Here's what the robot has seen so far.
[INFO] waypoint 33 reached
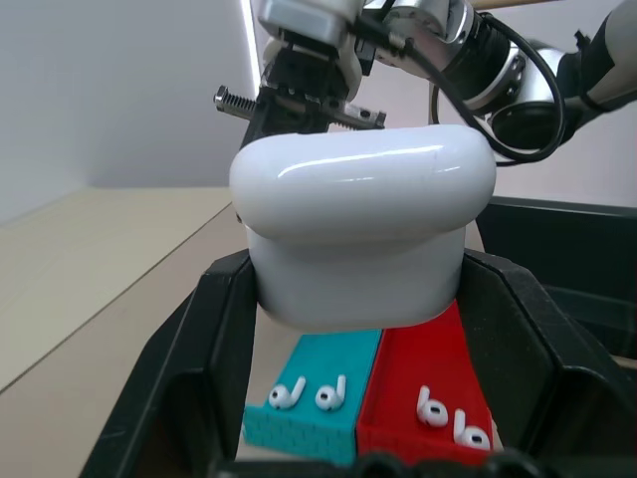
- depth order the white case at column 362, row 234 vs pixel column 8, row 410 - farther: pixel column 8, row 410
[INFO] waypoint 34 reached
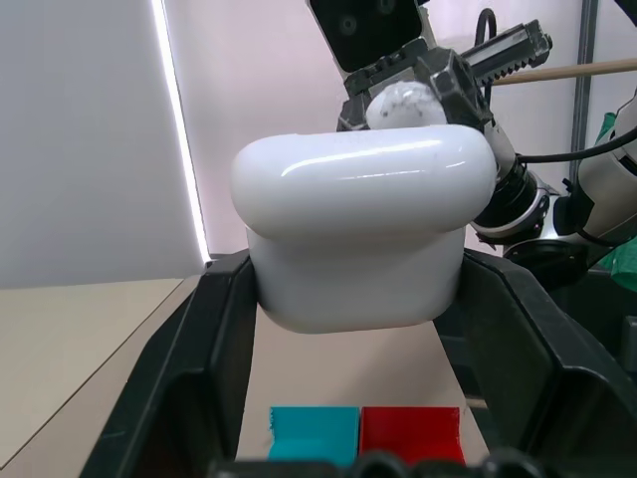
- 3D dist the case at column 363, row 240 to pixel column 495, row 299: 2.8 centimetres
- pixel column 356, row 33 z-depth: 16.5 centimetres
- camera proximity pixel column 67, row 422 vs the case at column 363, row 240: the case at column 363, row 240
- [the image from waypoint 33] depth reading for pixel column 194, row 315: 6.9 centimetres
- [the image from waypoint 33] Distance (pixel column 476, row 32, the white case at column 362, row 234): 27.9 centimetres
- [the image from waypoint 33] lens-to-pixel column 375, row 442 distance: 20.7 centimetres
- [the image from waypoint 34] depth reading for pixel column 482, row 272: 8.3 centimetres
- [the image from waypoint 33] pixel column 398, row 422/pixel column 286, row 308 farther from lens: pixel column 398, row 422
